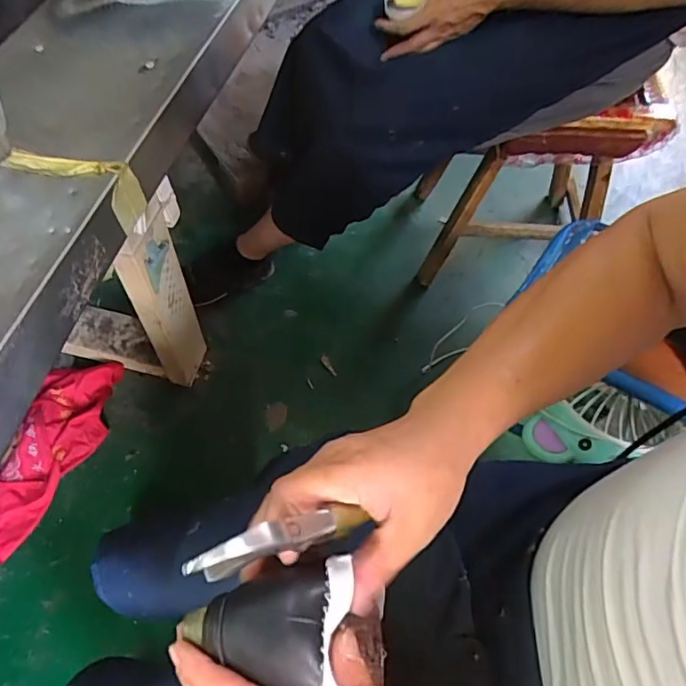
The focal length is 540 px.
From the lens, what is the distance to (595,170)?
3.342 ft

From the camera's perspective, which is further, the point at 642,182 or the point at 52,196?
the point at 642,182

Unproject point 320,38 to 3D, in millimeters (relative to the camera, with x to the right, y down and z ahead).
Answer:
(-40, -485, 854)

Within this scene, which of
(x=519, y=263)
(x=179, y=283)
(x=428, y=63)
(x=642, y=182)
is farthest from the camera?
(x=642, y=182)

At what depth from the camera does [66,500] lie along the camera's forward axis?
969 millimetres

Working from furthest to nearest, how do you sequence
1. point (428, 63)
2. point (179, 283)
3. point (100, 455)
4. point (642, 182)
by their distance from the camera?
1. point (642, 182)
2. point (100, 455)
3. point (179, 283)
4. point (428, 63)

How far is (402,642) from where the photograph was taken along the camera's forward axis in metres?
0.405

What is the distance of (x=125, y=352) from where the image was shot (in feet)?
3.429

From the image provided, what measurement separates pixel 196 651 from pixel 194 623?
1.4 centimetres

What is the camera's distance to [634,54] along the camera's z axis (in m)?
0.822

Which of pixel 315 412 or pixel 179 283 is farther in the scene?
pixel 315 412

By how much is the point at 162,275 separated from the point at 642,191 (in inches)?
53.36

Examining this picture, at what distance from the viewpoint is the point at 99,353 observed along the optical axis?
105.5 cm

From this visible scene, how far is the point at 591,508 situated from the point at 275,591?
218mm

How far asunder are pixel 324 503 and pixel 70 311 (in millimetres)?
259

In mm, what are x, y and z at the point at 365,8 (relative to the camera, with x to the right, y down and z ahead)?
(30, -517, 838)

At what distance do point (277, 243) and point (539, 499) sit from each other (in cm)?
80.3

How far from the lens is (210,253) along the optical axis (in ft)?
3.939

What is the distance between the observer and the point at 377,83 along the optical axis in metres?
0.817

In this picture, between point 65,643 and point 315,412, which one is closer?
point 65,643

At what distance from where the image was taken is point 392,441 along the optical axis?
0.321 metres

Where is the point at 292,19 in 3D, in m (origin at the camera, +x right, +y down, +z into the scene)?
(-0.162, -0.995, 1.638)

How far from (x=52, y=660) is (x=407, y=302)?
3.201ft
